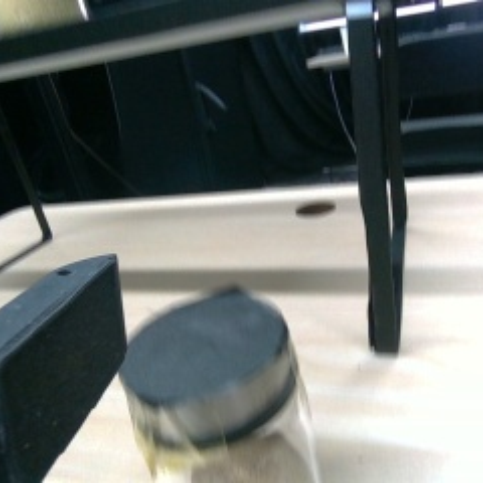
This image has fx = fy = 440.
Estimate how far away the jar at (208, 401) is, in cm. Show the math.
Physical span ≈ 5.3 cm
Edge pixels: (133, 419), (301, 379)
Apparent span = √((301 - 133)² + (419 - 379)²) = 173 px
Depth = focal length × physical span / apparent span = 440 × 5.3 / 173 = 13.5 cm
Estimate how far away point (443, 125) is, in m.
1.76
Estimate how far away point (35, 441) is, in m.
0.06
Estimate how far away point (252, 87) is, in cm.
231.7
